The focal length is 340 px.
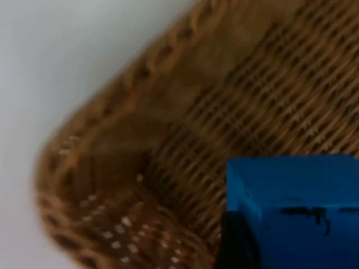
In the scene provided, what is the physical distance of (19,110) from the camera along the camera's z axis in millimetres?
209

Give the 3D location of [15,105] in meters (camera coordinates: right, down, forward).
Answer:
(-0.100, -0.021, 0.209)

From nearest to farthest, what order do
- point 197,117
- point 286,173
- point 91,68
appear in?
point 286,173, point 197,117, point 91,68

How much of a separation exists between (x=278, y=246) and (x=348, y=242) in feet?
0.06

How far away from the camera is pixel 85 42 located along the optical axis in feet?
0.68

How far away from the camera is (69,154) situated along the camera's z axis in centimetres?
14.0

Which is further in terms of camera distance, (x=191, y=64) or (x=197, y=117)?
(x=197, y=117)

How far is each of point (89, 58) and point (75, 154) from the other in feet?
0.28

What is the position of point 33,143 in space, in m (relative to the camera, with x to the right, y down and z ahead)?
(-0.089, 0.002, 0.208)

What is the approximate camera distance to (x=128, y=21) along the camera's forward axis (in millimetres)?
204

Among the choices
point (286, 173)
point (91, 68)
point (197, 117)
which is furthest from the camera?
point (91, 68)

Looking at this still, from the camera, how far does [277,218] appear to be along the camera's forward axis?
0.09 m

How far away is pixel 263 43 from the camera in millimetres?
183

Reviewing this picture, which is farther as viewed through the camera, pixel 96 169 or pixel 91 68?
pixel 91 68

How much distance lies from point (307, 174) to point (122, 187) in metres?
0.10

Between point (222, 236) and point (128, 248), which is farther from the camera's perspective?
point (128, 248)

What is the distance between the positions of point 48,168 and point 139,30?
0.341 ft

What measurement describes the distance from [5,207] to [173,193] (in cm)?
10.5

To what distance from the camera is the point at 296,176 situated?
0.368 feet

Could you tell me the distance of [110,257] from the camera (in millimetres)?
139

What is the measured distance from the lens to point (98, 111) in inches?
5.60

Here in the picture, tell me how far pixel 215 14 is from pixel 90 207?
98 millimetres

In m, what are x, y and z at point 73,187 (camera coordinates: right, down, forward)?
(-0.045, 0.019, 0.143)
